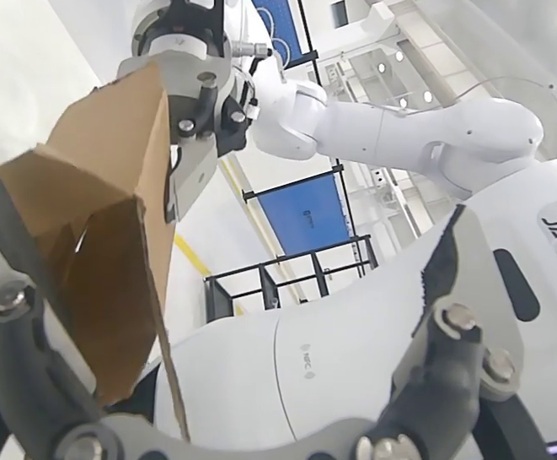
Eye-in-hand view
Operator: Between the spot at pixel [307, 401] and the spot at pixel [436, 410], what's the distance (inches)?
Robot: 16.7 in
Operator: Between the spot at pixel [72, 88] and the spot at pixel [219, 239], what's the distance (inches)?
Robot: 108.8 in
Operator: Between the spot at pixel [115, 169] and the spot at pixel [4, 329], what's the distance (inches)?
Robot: 3.0 in
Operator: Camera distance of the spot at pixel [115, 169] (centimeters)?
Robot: 13.8 cm or so.
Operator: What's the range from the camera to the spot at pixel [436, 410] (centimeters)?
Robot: Its depth is about 6.7 cm.
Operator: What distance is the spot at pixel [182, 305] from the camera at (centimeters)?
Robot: I'd estimate 226.9 cm.
